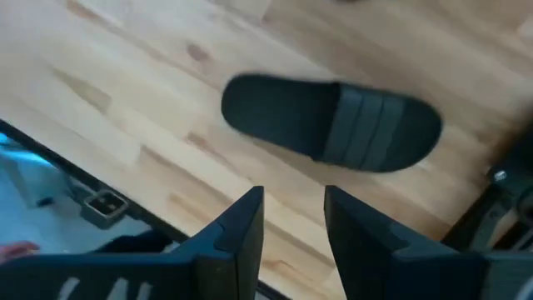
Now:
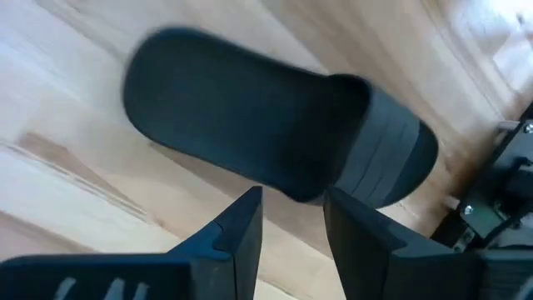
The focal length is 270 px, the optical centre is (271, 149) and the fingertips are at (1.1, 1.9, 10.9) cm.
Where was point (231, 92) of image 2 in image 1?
[275, 101]
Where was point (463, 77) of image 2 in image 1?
[481, 59]
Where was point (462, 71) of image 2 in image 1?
[477, 53]
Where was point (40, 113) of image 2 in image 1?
[193, 123]
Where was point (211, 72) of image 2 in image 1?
[264, 92]
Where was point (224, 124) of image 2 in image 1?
[274, 119]
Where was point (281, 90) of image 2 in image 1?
[302, 94]
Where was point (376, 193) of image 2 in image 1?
[369, 161]
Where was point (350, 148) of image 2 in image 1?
[330, 130]
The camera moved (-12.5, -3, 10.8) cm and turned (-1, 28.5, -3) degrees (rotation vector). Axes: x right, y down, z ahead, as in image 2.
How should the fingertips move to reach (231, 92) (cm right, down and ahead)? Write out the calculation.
Same point in image 1: (275, 101)
Lens distortion: small
With the camera's turn undone = (275, 101) rotated by (1, -28.5, 3) degrees = (133, 86)
Disparity in x = 133 - 231 = -98 px
Pixels from centre = 133 - 271 = -138 px
Depth = (focal length * move right - pixels from centre * move ahead) / disparity = (270 * (-12.5) - (-138) * 10.8) / (-98) = (-3375 - (-1490.4)) / (-98) = -1884.6 / (-98) = 19.2 cm
Right of the camera = (x - centre x) * depth / focal length = (231 - 271) * 19.2 / 270 = -2.8 cm
Down from the camera = (y - centre y) * depth / focal length = (92 - 149) * 19.2 / 270 = -4.1 cm
From the fingertips = (right, down, depth) - fingertips = (-2.8, -4.1, 19.2) - (1.1, 1.9, 10.9) = (-3.9, -6.0, 8.3) cm
Between the fingers? no
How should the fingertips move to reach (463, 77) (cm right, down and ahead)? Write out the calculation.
Same point in image 1: (481, 59)
Lens distortion: small
With the camera's turn undone = (481, 59) rotated by (1, -28.5, 3) degrees = (319, 78)
Disparity in x = 319 - 463 = -144 px
Pixels from centre = 319 - 271 = 48 px
Depth = (focal length * move right - pixels from centre * move ahead) / disparity = (270 * (-12.5) - 48 * 10.8) / (-144) = (-3375 - 518.4) / (-144) = -3893.4 / (-144) = 27.0 cm
Right of the camera ~ 19.4 cm
Down from the camera ~ -7.3 cm
From the fingertips = (right, down, depth) - fingertips = (19.4, -7.3, 27.0) - (1.1, 1.9, 10.9) = (18.3, -9.2, 16.1) cm
Between the fingers? no
